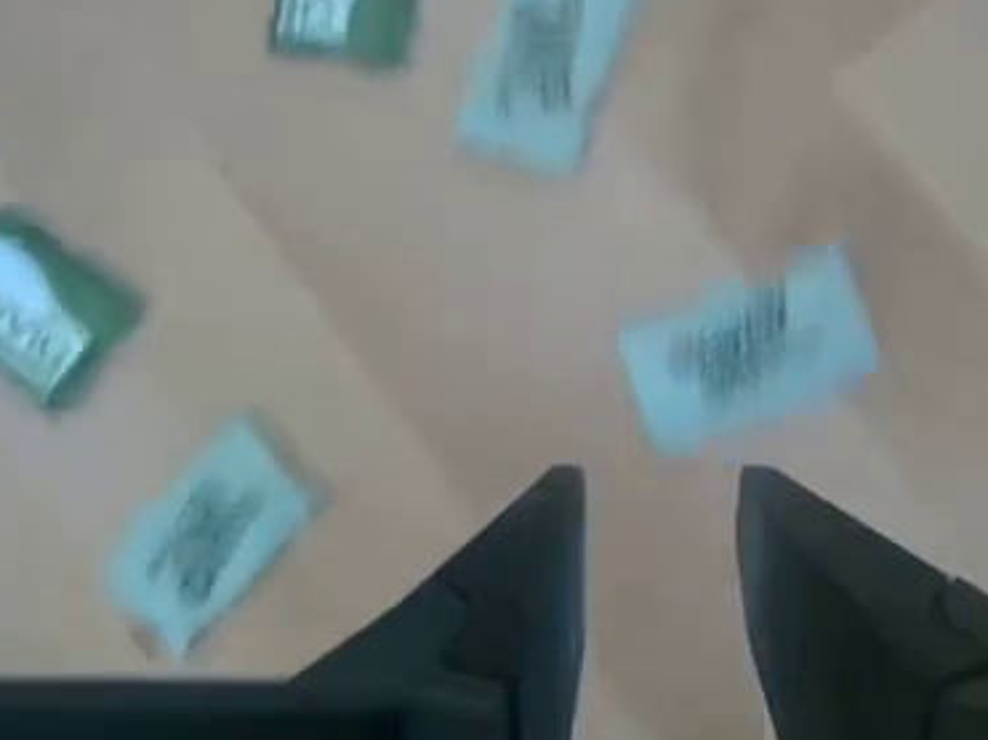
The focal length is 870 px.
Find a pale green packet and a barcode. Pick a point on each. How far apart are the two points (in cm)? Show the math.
Pale green packet: pixel (209, 539), depth ≈ 22.8 cm
Barcode: pixel (728, 355), depth ≈ 21.7 cm
Gap across the image ≈ 14.3 cm
Depth gap = 22.8 − 21.7 = 1.1 cm
Total distance = √(gap across the image² + depth gap²) = √(14.3² + 1.1²) = 14.3 cm
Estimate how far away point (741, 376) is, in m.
0.22
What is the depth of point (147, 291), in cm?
23.5
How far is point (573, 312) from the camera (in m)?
0.22
